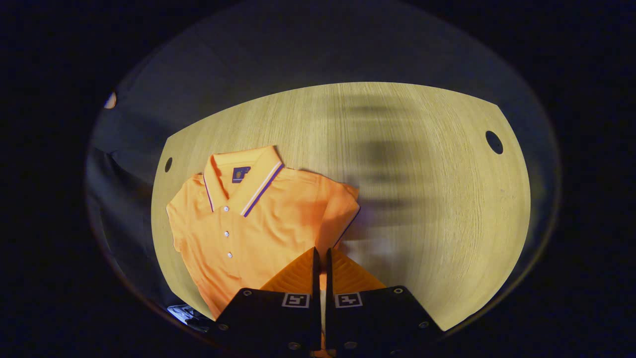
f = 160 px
**Find the real distance, not the image one, between the table at column 422, row 199 and pixel column 247, row 244. Roughly is fine.**
Around 26cm

**What's nearer the camera in this picture, the shirt at column 248, row 228 or the table at column 422, row 199?**
The table

**How much distance separates the camera from pixel column 424, row 93? Roughly is fine.**
Around 20cm

**Would pixel column 315, row 253 be more than 6cm from the camera in this shot?**
Yes

**Need depth of pixel column 331, row 258 from the camera. Roughly is fine.**
Around 12cm

**Any idea how far pixel column 240, row 245 is from the shirt at column 248, row 228? Roughly is fine.**
Around 4cm

**What's the camera depth reading for pixel column 232, row 161? Roughly is fine.**
Around 26cm

